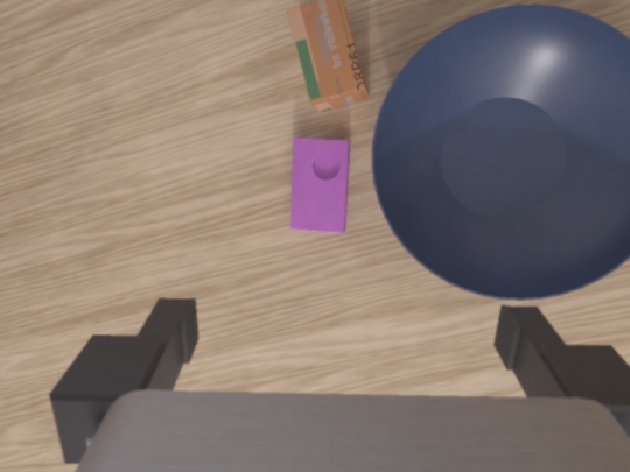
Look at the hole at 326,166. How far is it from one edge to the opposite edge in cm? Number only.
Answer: 2
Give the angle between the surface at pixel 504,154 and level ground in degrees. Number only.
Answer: 0
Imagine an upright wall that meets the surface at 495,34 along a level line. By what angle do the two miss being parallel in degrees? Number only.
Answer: 39
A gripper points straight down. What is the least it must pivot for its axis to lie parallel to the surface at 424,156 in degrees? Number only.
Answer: 54
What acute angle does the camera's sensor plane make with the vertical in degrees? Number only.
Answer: 77
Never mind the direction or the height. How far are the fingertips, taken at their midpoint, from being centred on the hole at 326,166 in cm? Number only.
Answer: 6
